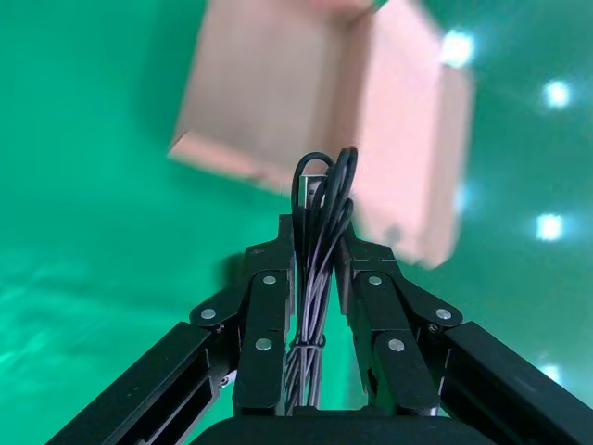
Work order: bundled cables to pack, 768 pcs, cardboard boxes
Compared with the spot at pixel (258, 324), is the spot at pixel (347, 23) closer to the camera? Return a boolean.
False
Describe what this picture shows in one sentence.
A black gripper holds a bundled dark cable above a shiny green surface, with an open cardboard box out of focus beyond it.
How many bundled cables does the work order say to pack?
The work order says to pack 768 pcs.
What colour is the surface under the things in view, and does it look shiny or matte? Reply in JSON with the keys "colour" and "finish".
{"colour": "green", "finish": "shiny"}
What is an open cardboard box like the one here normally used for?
It is normally used for storing, packing or shipping things.
